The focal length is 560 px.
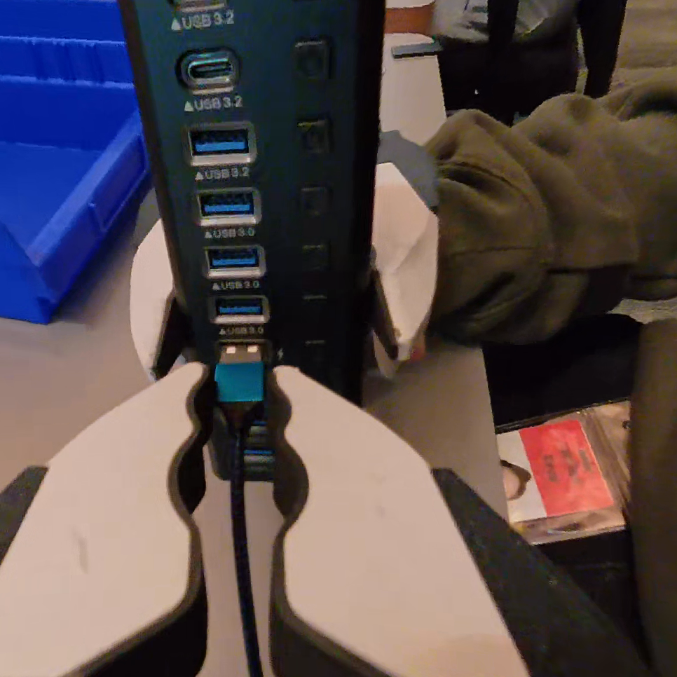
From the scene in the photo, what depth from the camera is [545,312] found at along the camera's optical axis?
0.335m

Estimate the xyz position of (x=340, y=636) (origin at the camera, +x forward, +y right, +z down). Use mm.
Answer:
(64, 0, 36)

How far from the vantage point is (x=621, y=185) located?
0.335 meters

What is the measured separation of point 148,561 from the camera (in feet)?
0.229

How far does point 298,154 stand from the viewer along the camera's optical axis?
0.127 metres

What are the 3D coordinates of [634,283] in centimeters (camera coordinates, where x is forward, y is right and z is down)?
(35.8, 15.9, -2.6)

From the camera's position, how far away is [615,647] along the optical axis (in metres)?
0.068

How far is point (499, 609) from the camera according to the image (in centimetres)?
7.1

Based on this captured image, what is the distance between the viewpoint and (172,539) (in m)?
0.074

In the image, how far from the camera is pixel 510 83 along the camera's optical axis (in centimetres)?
103.8

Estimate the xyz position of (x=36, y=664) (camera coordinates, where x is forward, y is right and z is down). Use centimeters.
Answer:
(5.4, -3.4, 3.7)

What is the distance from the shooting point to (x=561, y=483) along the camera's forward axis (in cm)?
32.7
